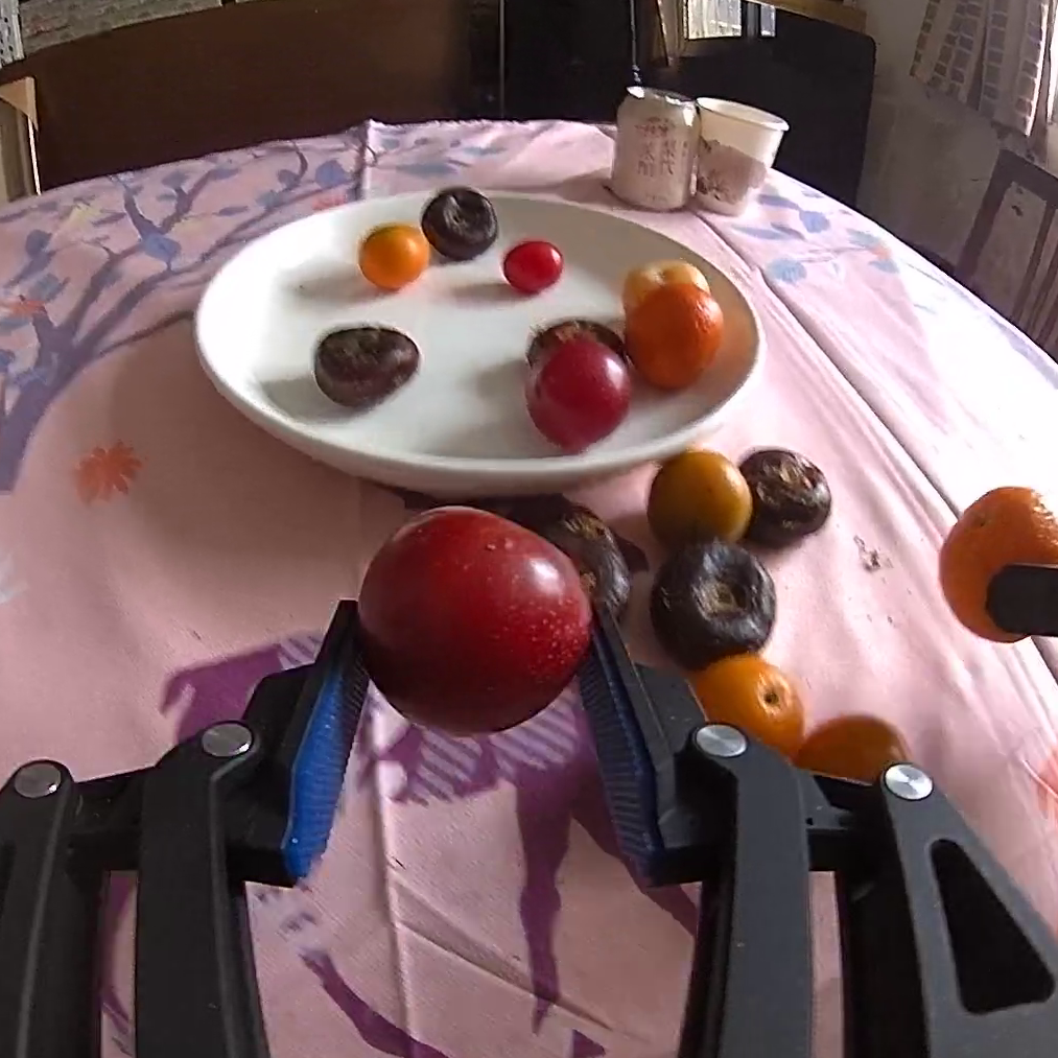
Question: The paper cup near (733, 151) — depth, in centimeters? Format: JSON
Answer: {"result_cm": 42.3}

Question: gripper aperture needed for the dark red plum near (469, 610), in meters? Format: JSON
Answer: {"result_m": 0.040}

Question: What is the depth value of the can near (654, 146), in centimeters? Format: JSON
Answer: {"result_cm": 42.6}

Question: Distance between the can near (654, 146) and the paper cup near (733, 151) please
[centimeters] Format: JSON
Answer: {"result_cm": 6.5}

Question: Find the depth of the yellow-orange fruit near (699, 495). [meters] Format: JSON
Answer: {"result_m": 0.201}

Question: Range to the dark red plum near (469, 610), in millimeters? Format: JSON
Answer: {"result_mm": 97}

